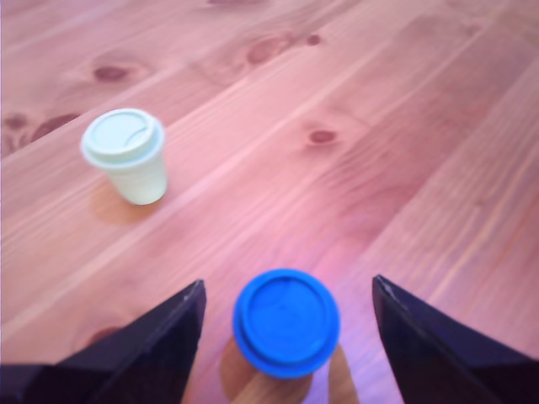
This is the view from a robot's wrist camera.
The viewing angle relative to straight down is 35 deg.
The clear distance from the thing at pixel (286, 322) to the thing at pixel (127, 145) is 0.08 metres.
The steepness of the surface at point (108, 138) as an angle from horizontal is 1 deg.
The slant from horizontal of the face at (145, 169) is 76 deg.
